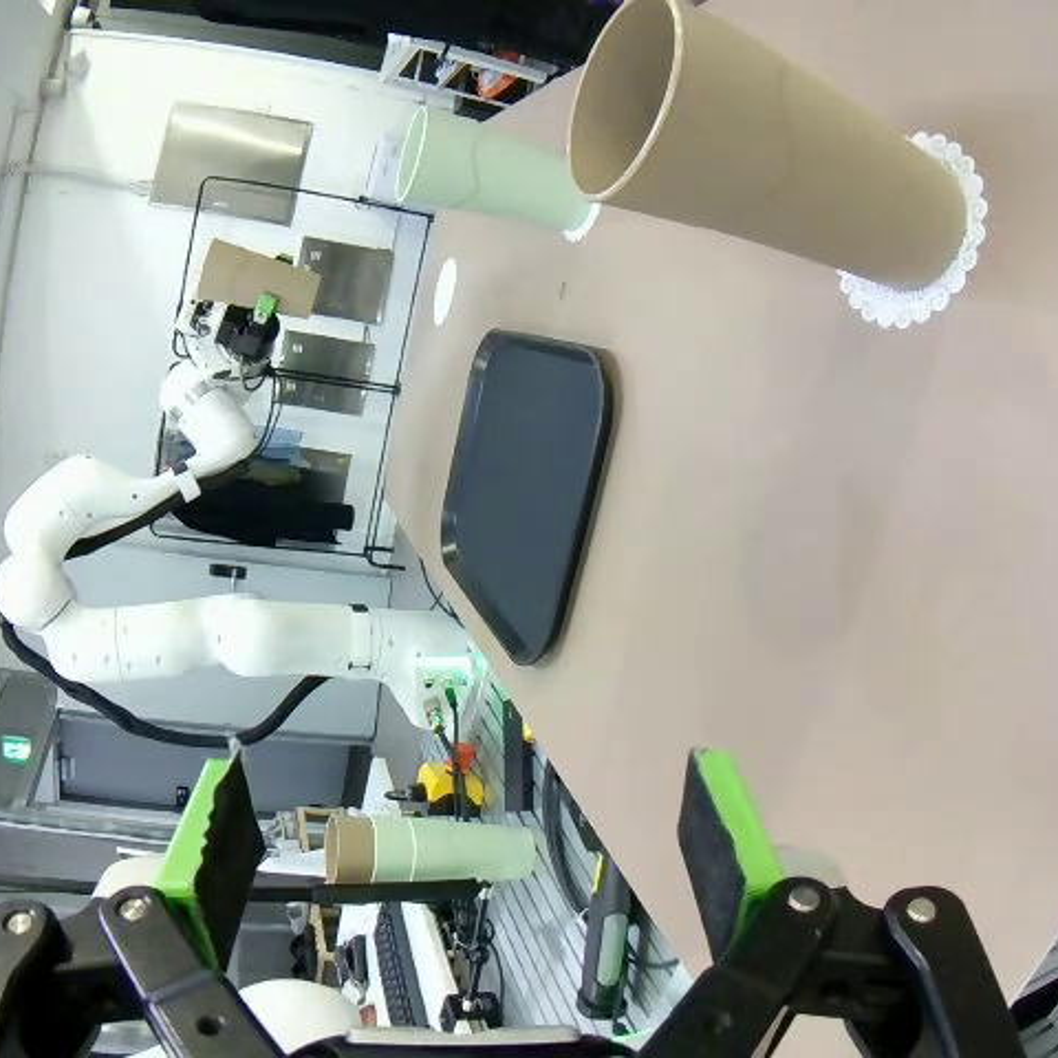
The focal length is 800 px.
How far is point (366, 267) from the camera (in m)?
4.193
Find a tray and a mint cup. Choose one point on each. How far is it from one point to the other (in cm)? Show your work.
Tray: at (525, 492), depth ≈ 71.2 cm
Mint cup: at (492, 175), depth ≈ 59.8 cm
Offset in the image plane ≈ 25.5 cm
Depth offset = 71.2 - 59.8 = 11.4 cm
Straight-line distance = sqrt(offset in the image plane^2 + depth offset^2) = sqrt(25.5^2 + 11.4^2) = 27.9 cm
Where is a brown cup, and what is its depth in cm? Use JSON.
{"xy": [768, 166], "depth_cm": 23.6}
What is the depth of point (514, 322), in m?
0.787
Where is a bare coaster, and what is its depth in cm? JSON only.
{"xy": [444, 289], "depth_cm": 107.6}
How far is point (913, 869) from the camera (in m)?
0.269
